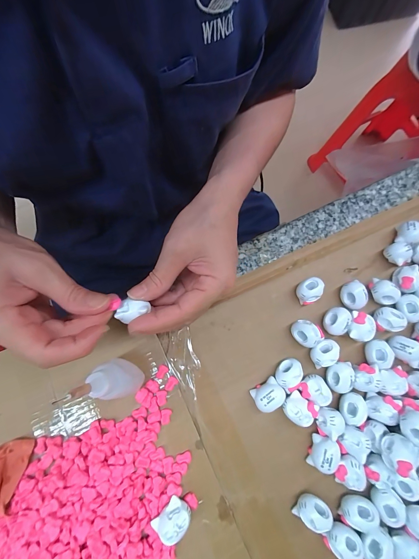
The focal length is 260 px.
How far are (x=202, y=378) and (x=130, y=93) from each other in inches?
9.00

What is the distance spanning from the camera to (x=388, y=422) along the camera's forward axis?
0.211 m

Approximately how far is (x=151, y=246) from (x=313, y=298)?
0.218m

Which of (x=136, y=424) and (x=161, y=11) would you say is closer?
(x=161, y=11)

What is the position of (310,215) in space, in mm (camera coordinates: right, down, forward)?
(111, -70, 284)

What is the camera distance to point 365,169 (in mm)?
426

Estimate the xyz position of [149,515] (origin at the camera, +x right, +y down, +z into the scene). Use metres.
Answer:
(-0.046, 0.180, 0.195)

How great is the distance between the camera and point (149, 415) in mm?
216

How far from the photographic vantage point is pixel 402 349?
226 millimetres

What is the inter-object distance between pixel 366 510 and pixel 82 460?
0.224 metres

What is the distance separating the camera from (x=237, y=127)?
254 mm

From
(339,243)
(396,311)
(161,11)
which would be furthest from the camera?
(339,243)

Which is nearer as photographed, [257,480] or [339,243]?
[257,480]

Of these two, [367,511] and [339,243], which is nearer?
[367,511]

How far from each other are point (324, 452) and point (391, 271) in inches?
7.24

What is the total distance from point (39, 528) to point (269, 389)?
195 millimetres

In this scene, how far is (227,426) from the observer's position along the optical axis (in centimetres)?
22.5

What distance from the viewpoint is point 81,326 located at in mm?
186

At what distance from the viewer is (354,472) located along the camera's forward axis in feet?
0.655

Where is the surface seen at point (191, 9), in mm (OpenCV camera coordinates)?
(-11, -162, 155)

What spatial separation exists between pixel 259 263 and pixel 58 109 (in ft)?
0.668

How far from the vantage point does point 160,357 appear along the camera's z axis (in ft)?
0.754

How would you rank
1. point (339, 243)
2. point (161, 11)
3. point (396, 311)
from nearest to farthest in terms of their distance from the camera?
point (161, 11)
point (396, 311)
point (339, 243)
